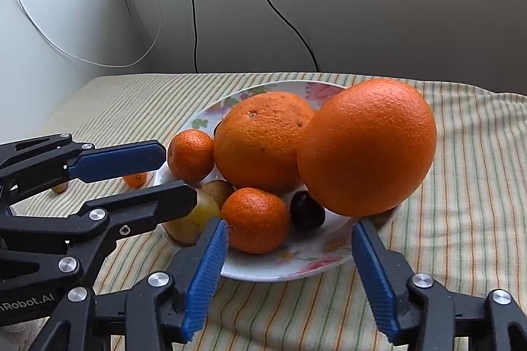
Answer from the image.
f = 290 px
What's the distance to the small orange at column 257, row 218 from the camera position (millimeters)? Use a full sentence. From the viewpoint of this photo, the small orange at column 257, row 218 is 140 mm away.
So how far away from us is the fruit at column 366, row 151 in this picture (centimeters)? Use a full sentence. The camera is separated from the fruit at column 366, row 151 by 12 cm.
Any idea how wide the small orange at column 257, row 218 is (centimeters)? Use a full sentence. From the image, the width of the small orange at column 257, row 218 is estimated at 4 cm.
